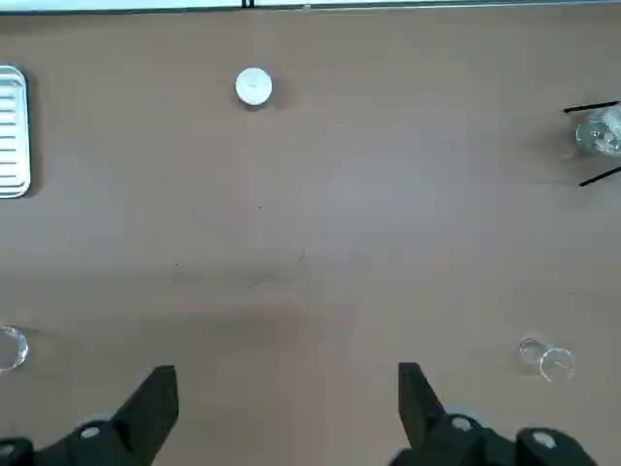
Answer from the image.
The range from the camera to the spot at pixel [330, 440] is 0.582 meters.
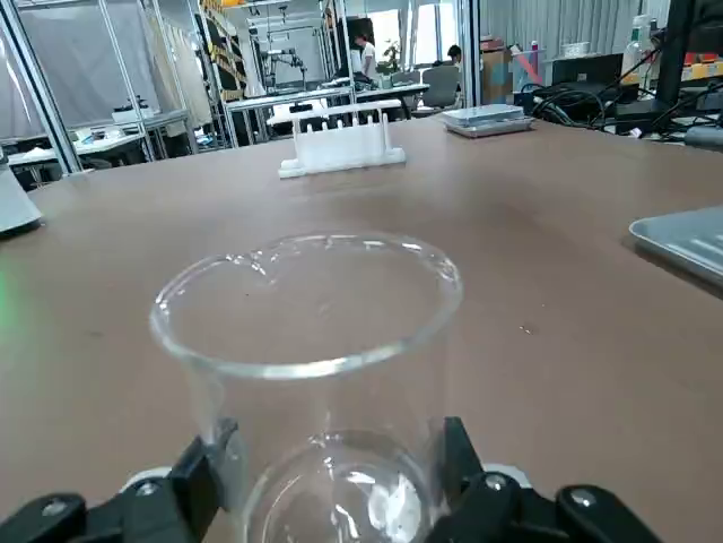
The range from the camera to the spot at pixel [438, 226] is 0.434 meters.
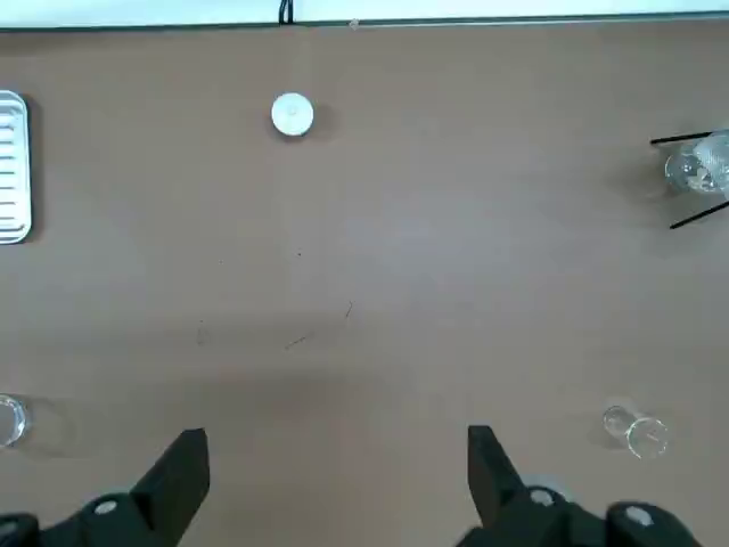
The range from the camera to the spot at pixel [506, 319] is 0.581 meters.
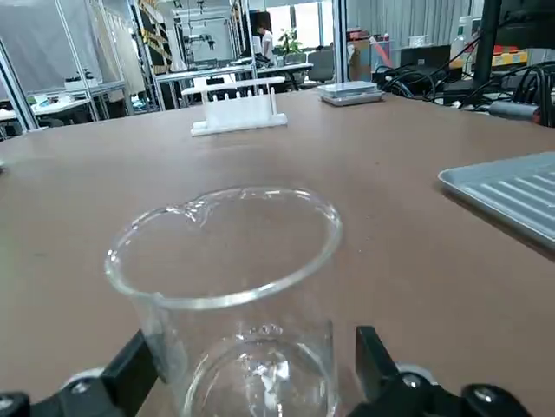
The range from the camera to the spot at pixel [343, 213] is 0.331 meters.
